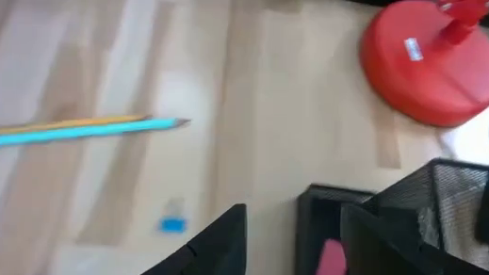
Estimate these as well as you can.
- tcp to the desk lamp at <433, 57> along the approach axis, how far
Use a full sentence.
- The forward offset of the desk lamp at <433, 57> from the gripper's fingertips along the tool axis is 22.1 cm.
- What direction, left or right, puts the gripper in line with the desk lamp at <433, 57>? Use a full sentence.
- Compared with the jaws, the desk lamp at <433, 57> is off to the right.
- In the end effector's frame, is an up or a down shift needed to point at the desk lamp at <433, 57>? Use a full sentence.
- In the tool frame, the vertical direction toward the desk lamp at <433, 57> is up.
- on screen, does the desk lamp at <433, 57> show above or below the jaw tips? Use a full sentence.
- The desk lamp at <433, 57> appears above the jaw tips in the shot.
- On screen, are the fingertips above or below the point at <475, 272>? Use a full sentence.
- The fingertips appear above the point at <475, 272> in the shot.
